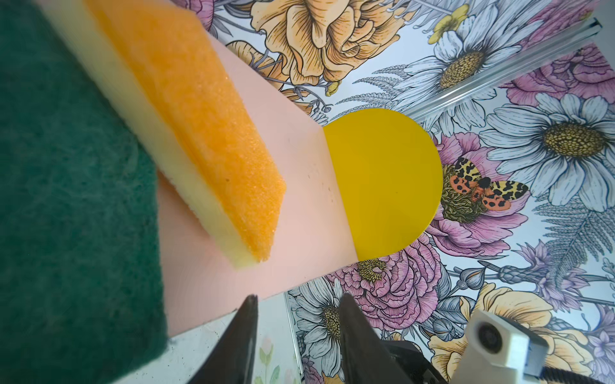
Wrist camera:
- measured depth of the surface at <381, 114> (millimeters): 305
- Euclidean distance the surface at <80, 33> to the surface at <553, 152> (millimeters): 790
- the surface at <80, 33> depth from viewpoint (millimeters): 70
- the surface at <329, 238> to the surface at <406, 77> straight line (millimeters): 457
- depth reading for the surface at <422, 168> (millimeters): 265
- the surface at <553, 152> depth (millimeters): 502
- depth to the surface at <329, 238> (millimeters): 241
